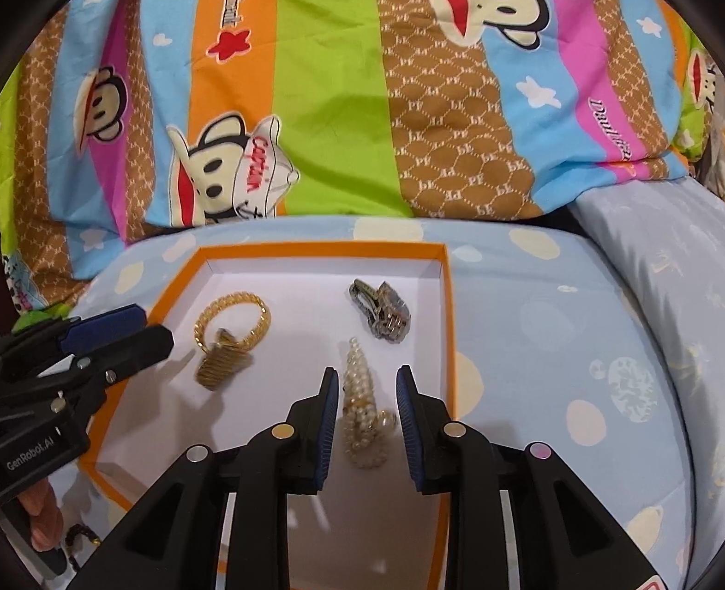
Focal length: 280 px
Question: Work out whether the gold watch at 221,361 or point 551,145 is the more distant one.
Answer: point 551,145

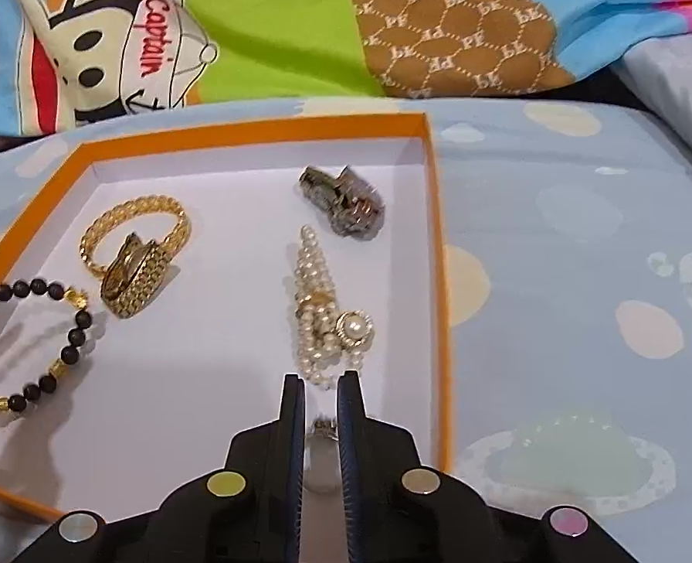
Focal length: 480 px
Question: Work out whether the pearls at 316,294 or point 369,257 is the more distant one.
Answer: point 369,257

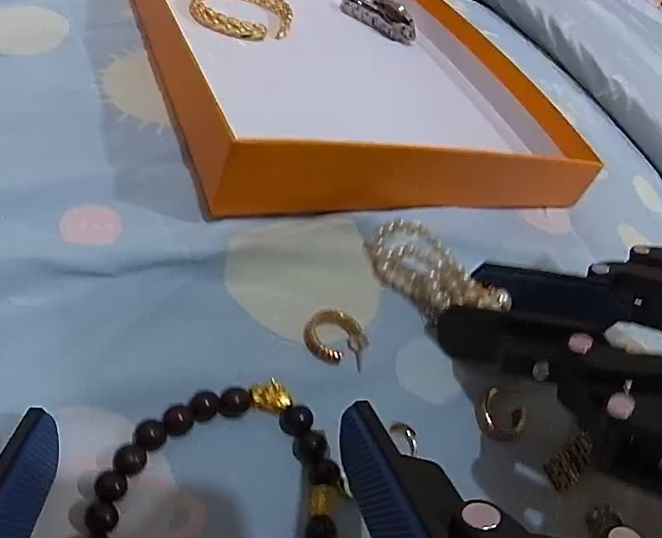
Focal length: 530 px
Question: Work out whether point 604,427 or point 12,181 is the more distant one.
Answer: point 12,181

